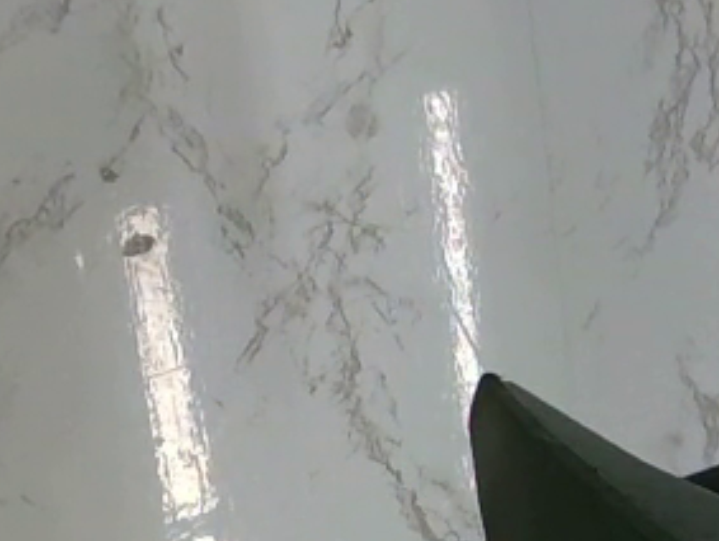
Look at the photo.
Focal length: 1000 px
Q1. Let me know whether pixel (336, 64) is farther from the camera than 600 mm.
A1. Nope.

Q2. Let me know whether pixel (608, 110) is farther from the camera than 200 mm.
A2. Yep.

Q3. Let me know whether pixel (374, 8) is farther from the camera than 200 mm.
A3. Yep.

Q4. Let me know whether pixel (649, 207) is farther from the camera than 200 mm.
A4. Yep.

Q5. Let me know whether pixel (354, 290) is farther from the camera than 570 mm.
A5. Nope.

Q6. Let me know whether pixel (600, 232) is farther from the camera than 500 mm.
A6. Nope.

